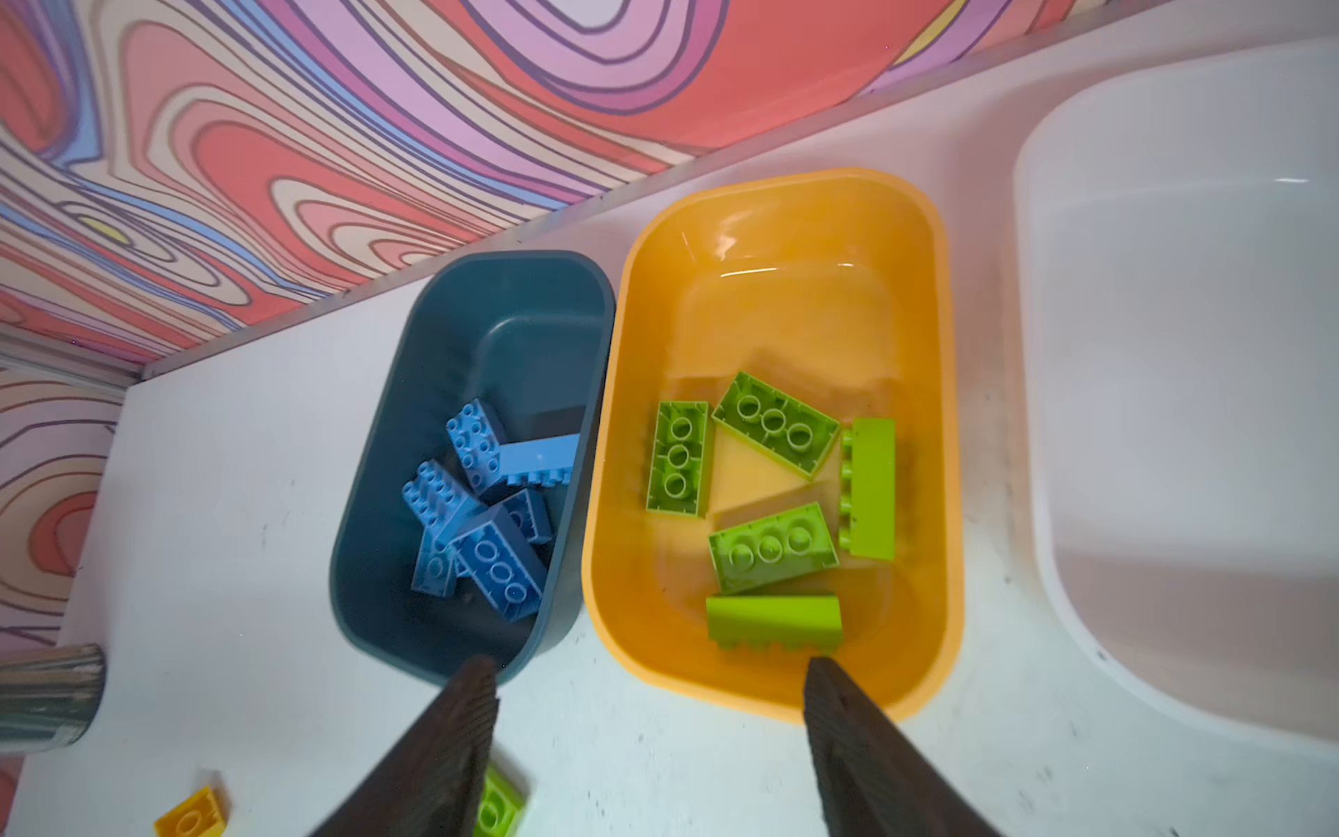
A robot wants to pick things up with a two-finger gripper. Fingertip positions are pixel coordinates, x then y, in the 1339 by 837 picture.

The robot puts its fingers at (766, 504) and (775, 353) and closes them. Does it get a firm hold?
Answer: Yes

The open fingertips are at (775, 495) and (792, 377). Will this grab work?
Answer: Yes

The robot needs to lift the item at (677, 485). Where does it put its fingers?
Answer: [[764, 485], [780, 373]]

